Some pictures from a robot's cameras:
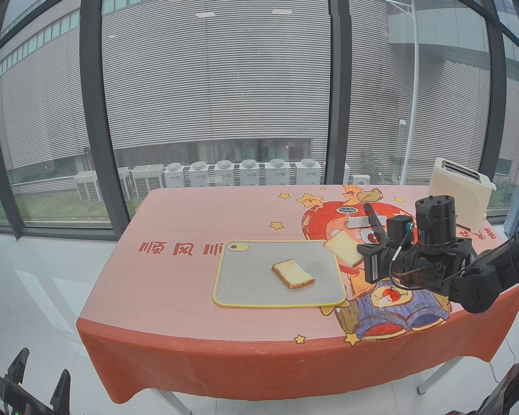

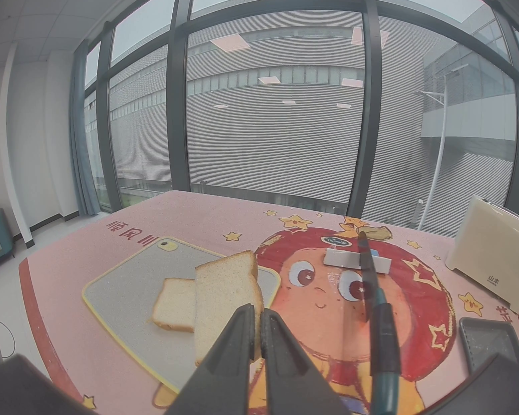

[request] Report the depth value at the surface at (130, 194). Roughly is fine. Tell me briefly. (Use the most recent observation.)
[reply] I'd estimate 203 cm.
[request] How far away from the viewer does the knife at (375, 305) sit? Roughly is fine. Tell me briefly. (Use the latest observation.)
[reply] Its depth is about 13 cm.
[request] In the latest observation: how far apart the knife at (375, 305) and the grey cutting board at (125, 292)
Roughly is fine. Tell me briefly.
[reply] Around 31 cm.
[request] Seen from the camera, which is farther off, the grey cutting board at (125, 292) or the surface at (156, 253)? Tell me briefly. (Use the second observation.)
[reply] The surface at (156, 253), I'd say.
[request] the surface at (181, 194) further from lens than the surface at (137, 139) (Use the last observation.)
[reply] no
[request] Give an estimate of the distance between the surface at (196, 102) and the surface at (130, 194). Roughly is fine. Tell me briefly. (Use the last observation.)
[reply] It's about 156 cm.
